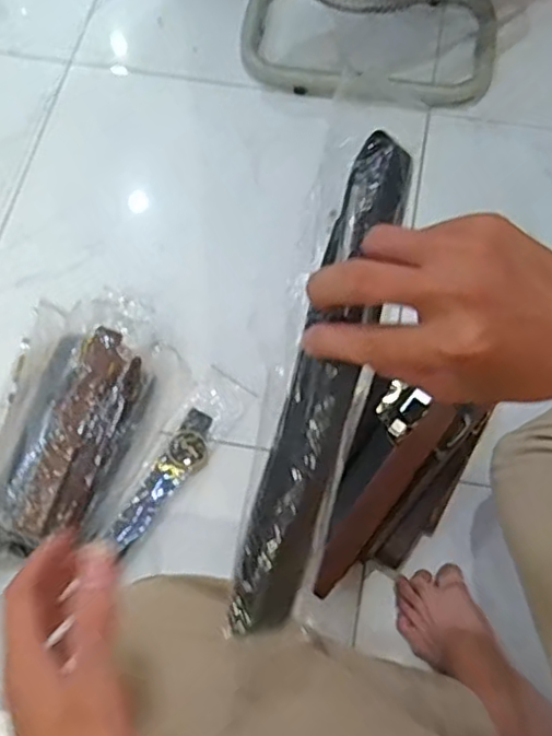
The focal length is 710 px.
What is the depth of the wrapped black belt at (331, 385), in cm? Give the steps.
Edges: (391, 135), (257, 631)
Physical size ≈ 26.7 cm
Size in the image = √((391 − 257)² + (631 − 135)²) = 514 px
Depth = focal length × physical size ÷ size in the image = 710 × 26.7 ÷ 514 = 36.9 cm
